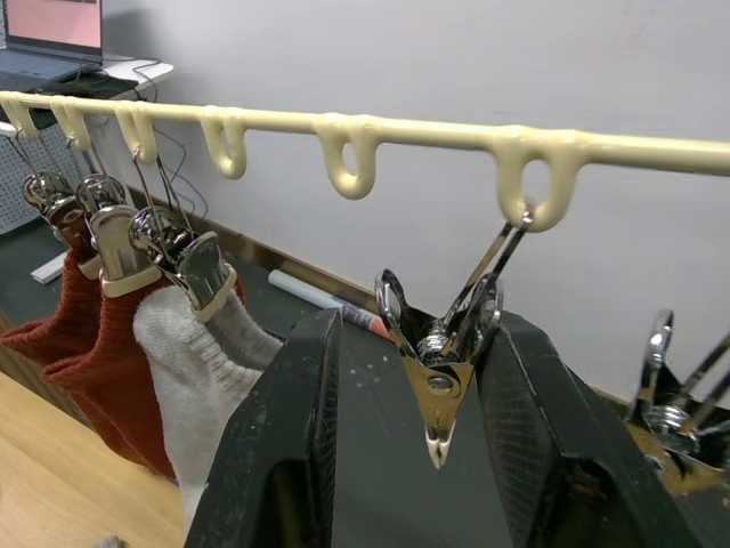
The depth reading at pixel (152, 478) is 31 cm.
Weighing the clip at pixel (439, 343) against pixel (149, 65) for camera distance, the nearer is the clip at pixel (439, 343).
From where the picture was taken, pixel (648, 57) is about 63 cm away.
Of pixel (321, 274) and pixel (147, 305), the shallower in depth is pixel (147, 305).
